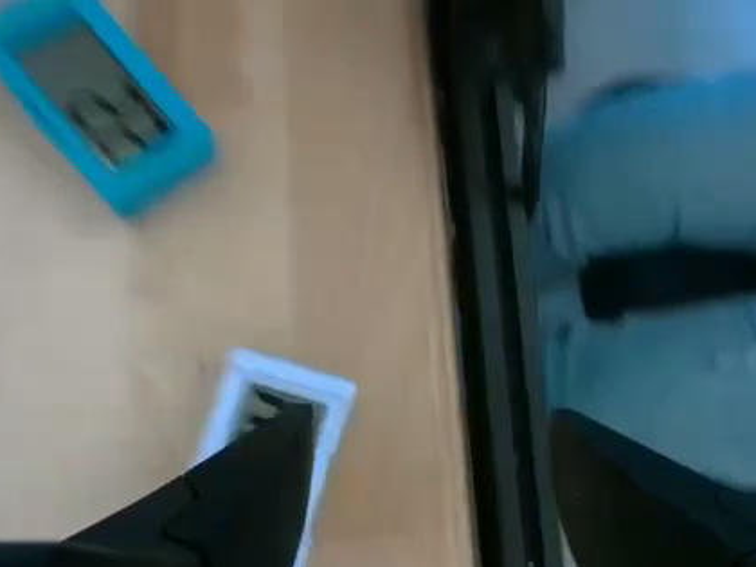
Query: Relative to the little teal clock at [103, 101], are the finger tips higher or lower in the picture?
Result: Lower
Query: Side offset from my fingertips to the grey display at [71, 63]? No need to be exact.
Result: Left: 96 mm
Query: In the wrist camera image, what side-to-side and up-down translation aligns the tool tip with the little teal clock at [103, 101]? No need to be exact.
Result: Left: 86 mm, up: 60 mm
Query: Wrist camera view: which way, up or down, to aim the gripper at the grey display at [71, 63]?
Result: Up
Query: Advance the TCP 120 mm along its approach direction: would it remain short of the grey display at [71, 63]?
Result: Nope
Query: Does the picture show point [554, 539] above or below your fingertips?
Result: Below
